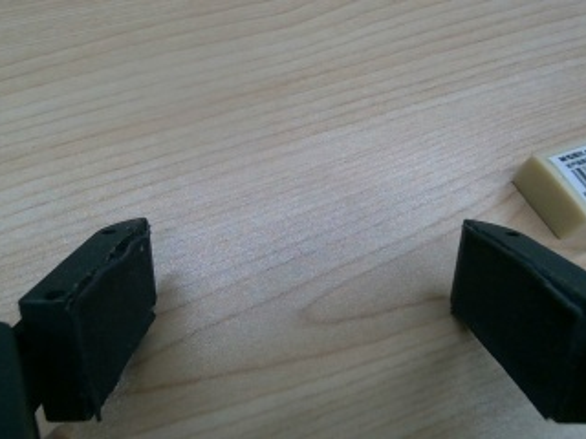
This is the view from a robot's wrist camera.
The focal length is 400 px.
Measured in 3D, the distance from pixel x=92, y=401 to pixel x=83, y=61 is thirteen centimetres.
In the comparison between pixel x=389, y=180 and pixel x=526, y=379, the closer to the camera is pixel x=526, y=379.
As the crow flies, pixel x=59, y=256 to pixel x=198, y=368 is five centimetres.
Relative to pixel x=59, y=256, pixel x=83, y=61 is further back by four centimetres.
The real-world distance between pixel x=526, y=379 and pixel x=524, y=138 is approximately nine centimetres.
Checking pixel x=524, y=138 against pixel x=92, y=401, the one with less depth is pixel x=92, y=401.
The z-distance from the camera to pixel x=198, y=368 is nine centimetres.
